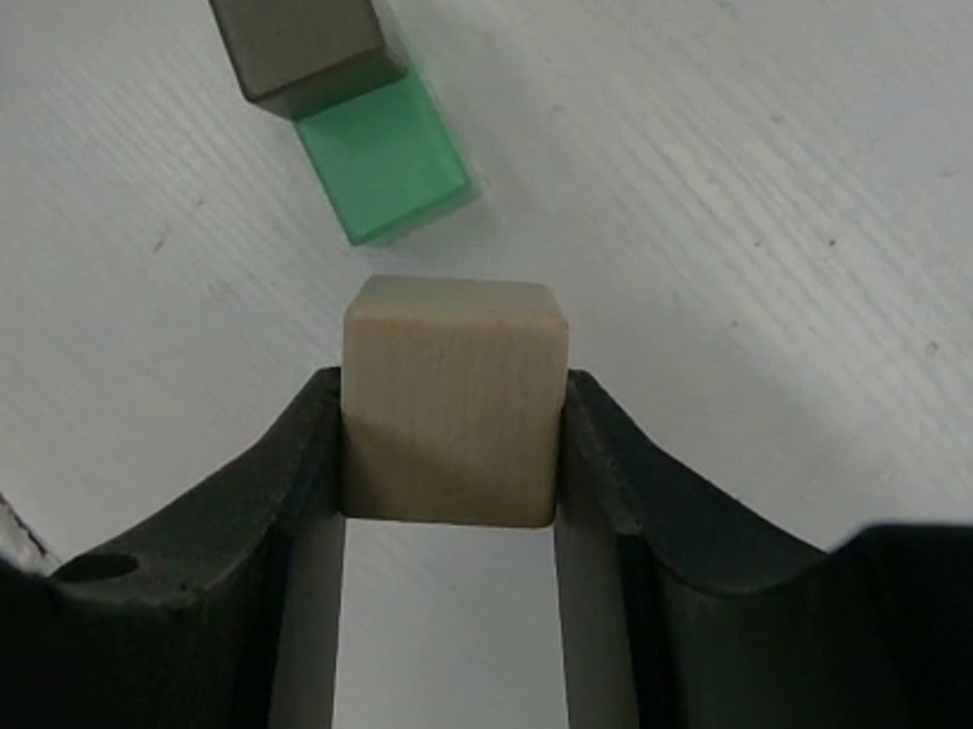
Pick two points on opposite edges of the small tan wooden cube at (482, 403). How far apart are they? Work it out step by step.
Real span: about 2.9 cm
Edge pixels: (343, 396), (560, 407)
Span in the image = sqrt((560 - 343)^2 + (407 - 396)^2) = 217 px
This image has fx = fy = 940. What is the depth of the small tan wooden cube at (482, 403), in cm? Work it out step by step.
Distance = focal length * real span / span in the image = 940 * 2.9 / 217 = 12.6 cm
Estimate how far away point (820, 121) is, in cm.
21.9
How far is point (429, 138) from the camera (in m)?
0.198
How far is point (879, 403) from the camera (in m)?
0.218
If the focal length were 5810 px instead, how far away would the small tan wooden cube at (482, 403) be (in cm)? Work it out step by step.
Distance = focal length * real span / span in the image = 5810 * 2.9 / 217 = 77.6 cm
